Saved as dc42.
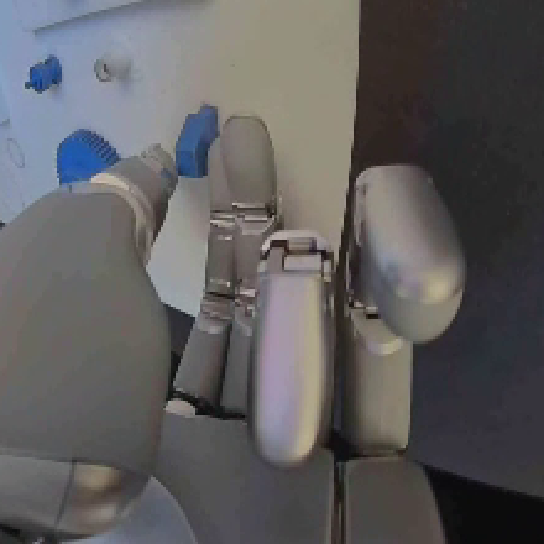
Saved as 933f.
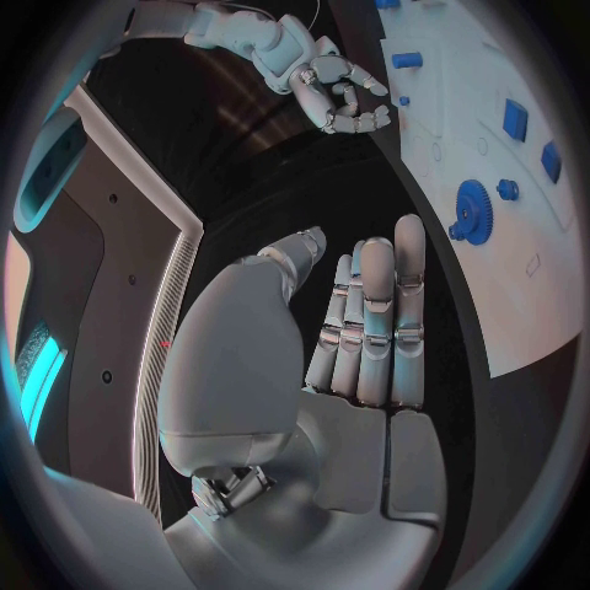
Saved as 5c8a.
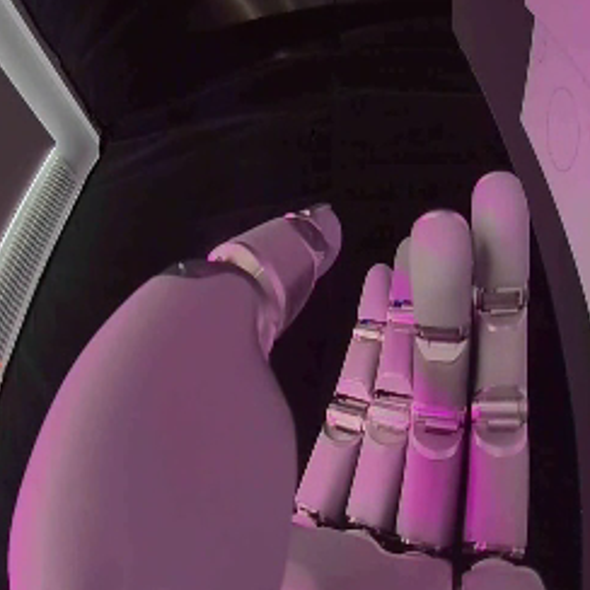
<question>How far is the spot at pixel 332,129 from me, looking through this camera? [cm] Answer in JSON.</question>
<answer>{"estimate_cm": 103.2}</answer>
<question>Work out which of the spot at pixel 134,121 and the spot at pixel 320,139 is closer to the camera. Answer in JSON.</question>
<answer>{"estimate": "spot at pixel 320,139"}</answer>
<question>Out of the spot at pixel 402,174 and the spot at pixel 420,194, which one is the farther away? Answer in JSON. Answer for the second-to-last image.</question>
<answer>{"estimate": "spot at pixel 402,174"}</answer>
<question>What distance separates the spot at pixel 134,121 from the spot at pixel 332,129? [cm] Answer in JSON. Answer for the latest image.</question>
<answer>{"estimate_cm": 116.4}</answer>
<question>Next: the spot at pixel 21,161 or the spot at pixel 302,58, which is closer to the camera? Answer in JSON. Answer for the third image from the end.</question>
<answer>{"estimate": "spot at pixel 302,58"}</answer>
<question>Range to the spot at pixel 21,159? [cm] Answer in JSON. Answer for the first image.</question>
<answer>{"estimate_cm": 20.6}</answer>
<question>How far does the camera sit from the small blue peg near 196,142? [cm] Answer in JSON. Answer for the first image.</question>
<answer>{"estimate_cm": 12.3}</answer>
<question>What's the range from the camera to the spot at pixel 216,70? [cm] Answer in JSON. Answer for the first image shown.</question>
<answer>{"estimate_cm": 12.6}</answer>
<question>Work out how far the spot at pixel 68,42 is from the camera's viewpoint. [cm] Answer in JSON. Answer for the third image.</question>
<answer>{"estimate_cm": 137.6}</answer>
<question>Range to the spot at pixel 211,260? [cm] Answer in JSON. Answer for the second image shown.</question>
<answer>{"estimate_cm": 136.7}</answer>
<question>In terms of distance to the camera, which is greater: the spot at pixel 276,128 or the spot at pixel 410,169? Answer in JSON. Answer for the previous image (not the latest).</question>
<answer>{"estimate": "spot at pixel 276,128"}</answer>
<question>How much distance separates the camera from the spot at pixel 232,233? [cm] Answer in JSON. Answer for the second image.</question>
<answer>{"estimate_cm": 131.5}</answer>
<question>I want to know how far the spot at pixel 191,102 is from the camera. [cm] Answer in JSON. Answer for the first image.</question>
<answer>{"estimate_cm": 13.8}</answer>
